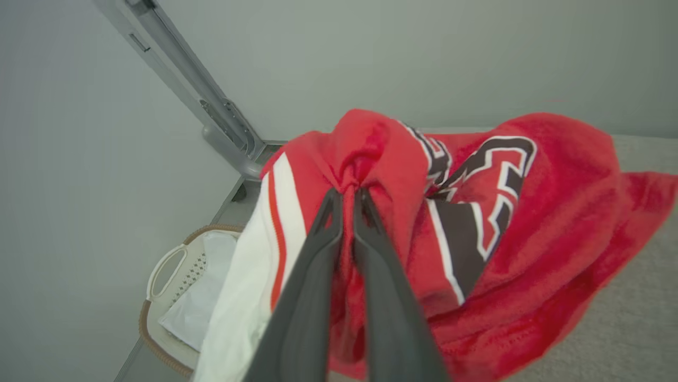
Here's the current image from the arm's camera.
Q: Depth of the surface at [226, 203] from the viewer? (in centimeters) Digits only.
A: 69.4
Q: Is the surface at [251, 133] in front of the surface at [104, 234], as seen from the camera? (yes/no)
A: no
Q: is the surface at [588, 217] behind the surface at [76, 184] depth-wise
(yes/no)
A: no
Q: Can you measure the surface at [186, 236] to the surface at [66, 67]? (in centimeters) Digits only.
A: 38.4
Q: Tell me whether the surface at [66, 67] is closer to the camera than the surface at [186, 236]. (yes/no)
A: yes
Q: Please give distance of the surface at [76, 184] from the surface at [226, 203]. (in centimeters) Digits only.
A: 32.1
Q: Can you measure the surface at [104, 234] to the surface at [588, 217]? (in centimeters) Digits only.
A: 64.5
